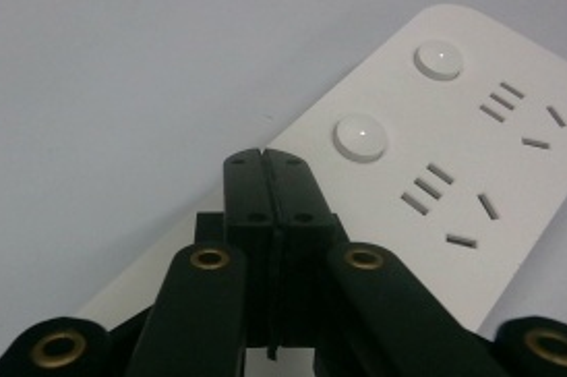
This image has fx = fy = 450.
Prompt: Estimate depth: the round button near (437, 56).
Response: The camera is 13.8 centimeters from the round button near (437, 56).

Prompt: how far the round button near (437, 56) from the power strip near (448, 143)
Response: Close to 3.2 centimeters.

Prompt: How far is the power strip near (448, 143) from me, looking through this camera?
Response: About 12.6 centimeters from the camera.

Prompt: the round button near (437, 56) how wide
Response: Something like 1.6 centimeters.

